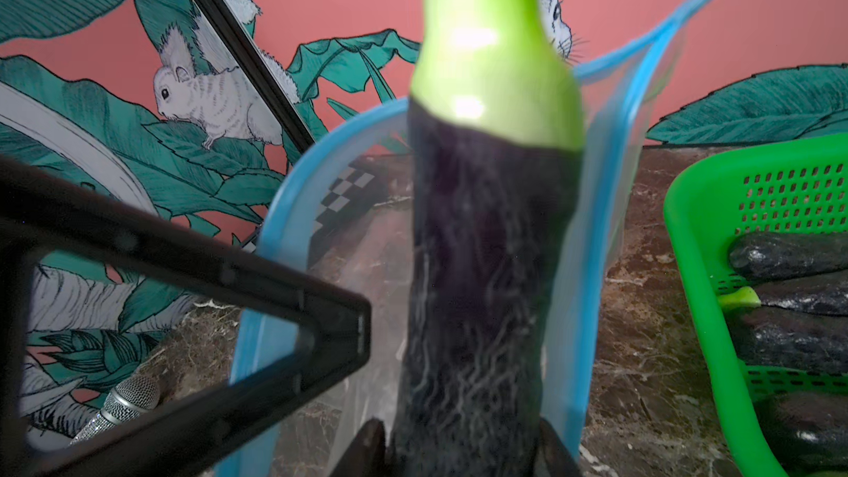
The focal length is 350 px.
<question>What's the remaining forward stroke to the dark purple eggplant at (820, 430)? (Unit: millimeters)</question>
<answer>About 77 millimeters</answer>
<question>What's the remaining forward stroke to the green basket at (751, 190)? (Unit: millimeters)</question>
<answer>About 215 millimeters</answer>
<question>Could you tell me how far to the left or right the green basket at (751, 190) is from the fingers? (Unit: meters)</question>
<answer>0.246 meters to the right</answer>
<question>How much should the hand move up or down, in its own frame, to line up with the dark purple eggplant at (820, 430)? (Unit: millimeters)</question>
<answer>102 millimeters down</answer>
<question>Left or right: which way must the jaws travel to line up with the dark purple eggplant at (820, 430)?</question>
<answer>Right</answer>
